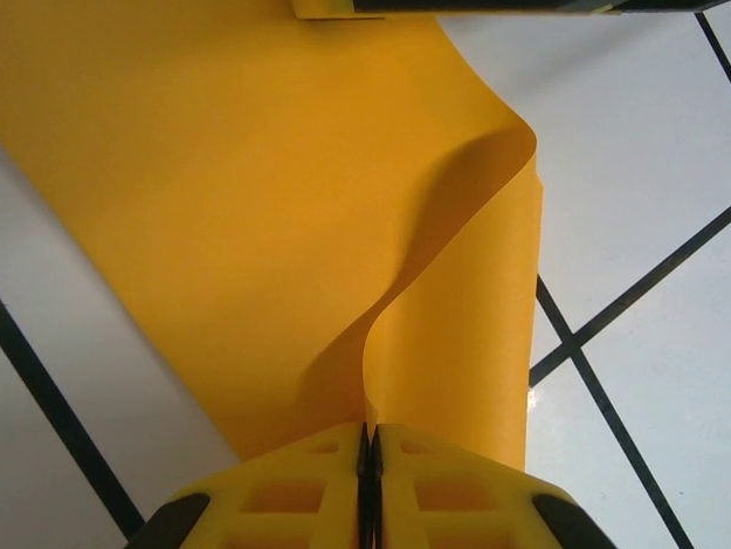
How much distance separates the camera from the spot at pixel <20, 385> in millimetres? About 81 mm
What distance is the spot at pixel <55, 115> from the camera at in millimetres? About 87 mm
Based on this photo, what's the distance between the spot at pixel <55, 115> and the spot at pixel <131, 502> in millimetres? About 74 mm
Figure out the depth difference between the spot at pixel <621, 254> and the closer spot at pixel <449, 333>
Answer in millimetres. About 21 mm
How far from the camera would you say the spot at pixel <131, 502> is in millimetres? About 84 mm
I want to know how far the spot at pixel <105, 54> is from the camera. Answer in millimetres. About 90 mm
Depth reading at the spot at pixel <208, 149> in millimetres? About 94 mm
